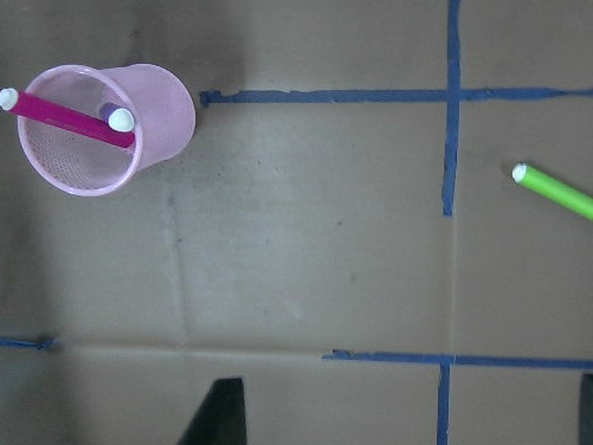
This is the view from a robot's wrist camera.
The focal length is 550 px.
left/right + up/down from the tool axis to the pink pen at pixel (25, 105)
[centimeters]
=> left: 23.5, up: 9.5
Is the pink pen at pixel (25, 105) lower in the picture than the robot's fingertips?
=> no
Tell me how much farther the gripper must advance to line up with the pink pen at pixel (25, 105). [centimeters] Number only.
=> 20.4
